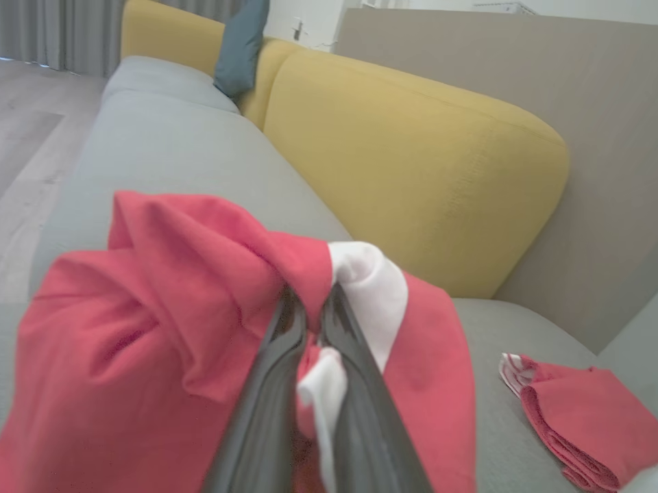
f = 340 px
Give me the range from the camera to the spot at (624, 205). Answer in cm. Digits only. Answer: 62.4
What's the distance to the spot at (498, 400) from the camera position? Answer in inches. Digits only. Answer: 14.5
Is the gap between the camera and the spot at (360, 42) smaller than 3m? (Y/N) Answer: Y.
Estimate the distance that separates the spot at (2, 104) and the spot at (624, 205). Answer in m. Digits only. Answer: 2.546
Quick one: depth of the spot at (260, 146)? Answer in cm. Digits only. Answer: 107.8
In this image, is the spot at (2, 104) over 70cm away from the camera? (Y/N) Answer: Y.
